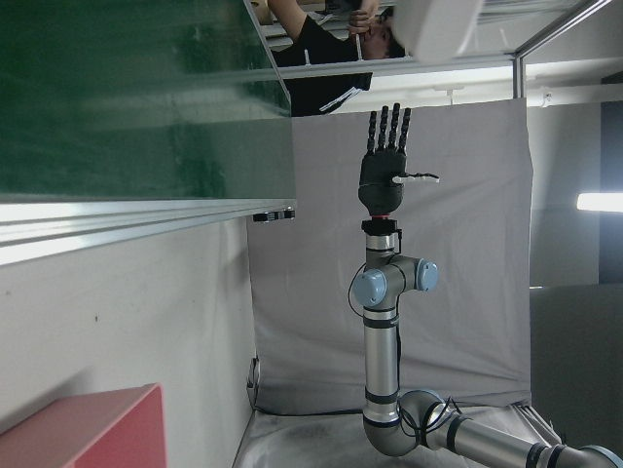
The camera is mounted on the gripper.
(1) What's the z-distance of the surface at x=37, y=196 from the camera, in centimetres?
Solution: ~14.7 centimetres.
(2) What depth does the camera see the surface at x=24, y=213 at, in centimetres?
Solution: ~14.0 centimetres.
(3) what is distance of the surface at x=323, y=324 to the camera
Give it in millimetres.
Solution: ~1516 millimetres.
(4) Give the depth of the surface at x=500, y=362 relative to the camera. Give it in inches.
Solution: ~59.4 inches.
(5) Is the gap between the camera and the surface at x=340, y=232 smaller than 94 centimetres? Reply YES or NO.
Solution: NO.
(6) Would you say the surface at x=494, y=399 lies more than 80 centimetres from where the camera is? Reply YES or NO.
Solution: YES.
